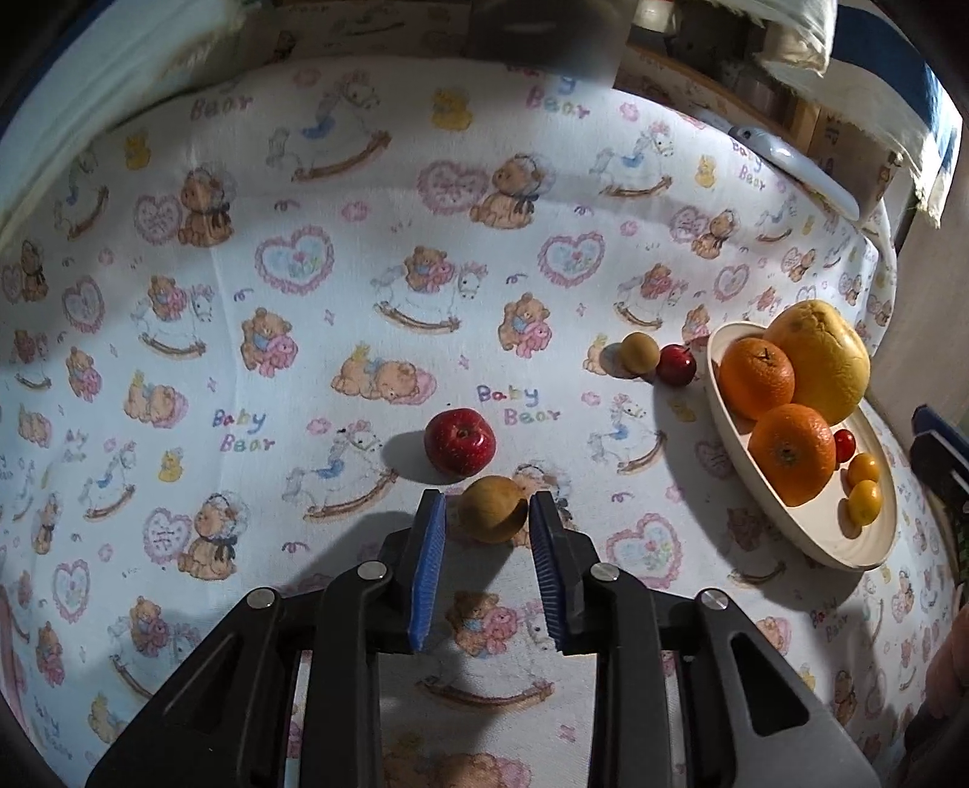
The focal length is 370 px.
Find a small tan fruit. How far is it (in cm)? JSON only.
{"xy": [492, 510], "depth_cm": 11.6}
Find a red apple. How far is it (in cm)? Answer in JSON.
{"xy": [461, 441], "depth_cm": 13.7}
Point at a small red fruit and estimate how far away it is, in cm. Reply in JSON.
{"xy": [677, 364], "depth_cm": 19.3}
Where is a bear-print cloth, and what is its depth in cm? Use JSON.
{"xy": [303, 255], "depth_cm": 13.8}
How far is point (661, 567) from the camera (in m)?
0.127
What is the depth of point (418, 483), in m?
0.142
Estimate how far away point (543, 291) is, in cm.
18.4
